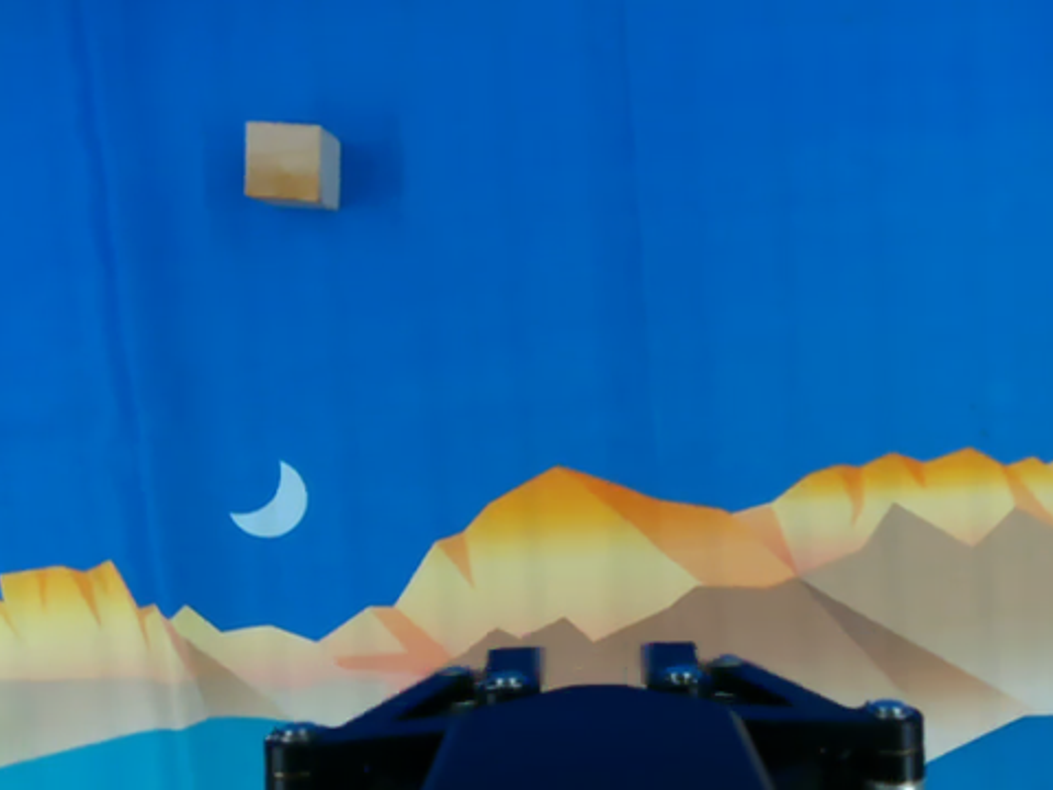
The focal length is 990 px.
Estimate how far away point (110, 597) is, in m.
0.460
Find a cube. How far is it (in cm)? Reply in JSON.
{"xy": [292, 150], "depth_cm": 41.1}
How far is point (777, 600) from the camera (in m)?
0.450
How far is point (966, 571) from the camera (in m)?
0.446
